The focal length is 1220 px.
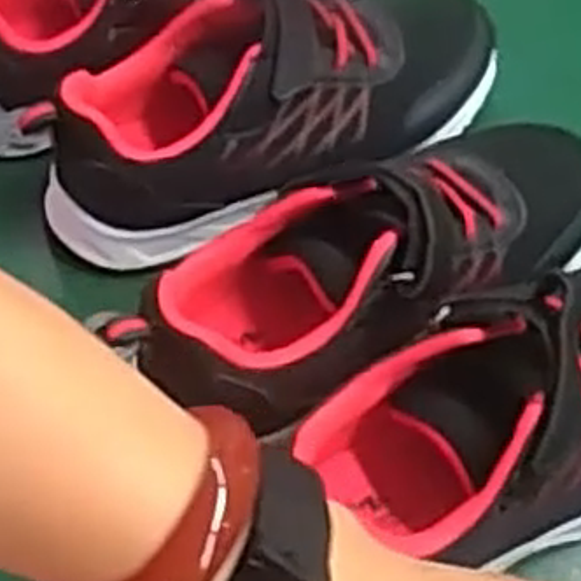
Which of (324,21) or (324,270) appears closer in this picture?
(324,270)

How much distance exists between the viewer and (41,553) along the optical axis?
279 millimetres

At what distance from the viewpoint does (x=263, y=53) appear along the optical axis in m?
0.501

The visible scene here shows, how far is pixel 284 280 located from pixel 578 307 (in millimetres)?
134

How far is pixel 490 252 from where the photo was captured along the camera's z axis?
0.483 m

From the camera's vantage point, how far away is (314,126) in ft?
1.742

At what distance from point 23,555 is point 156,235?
261 millimetres

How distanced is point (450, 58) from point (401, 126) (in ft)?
0.128

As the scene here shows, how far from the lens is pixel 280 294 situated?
0.506 metres

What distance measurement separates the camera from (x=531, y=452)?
0.404 metres

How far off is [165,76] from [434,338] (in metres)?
0.192

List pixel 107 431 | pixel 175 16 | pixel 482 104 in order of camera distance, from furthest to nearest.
pixel 482 104
pixel 175 16
pixel 107 431

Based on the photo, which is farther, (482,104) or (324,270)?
(482,104)

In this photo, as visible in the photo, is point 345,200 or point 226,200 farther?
point 226,200

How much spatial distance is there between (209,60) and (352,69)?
0.064 meters

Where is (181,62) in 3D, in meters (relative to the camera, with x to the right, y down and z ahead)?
(-0.049, -0.102, 0.540)

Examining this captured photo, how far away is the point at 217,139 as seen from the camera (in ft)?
1.647

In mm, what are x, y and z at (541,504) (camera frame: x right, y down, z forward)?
(86, 73, 430)

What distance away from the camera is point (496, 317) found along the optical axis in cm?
42.7

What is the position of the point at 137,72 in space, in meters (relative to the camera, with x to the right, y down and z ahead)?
(-0.068, -0.097, 0.538)

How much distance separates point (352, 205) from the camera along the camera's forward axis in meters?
0.479

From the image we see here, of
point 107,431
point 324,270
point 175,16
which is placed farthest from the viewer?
point 175,16

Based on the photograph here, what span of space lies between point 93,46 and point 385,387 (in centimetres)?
22.1
